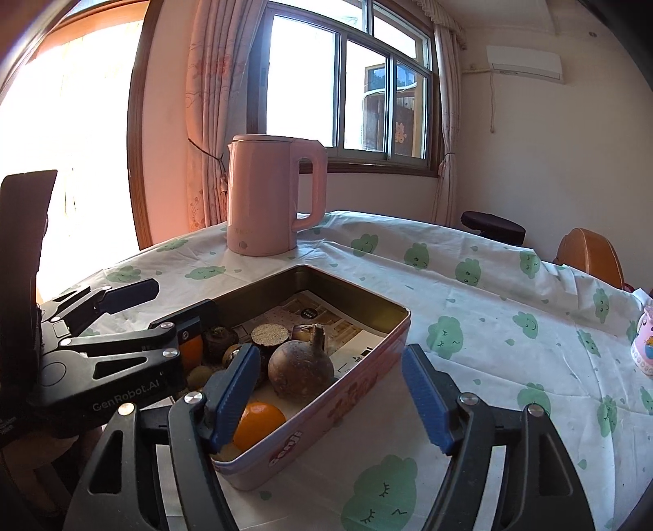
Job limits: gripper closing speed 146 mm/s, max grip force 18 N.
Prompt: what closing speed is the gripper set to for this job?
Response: The gripper closing speed is 146 mm/s.

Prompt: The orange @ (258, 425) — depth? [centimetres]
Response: 12.8

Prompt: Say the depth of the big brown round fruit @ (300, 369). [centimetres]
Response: 16.1

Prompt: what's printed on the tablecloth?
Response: Green cloud shapes, some with sleepy faces

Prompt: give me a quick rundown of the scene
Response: A table with a patterned white cloth holds a pink kettle and an open rectangular tin with fruit in it. Black gripper parts with blue pads reach in from the bottom and left. Behind the table are a curtained window, a wall-mounted air conditioner and part of a brown chair.

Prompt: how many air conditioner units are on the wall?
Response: Just one

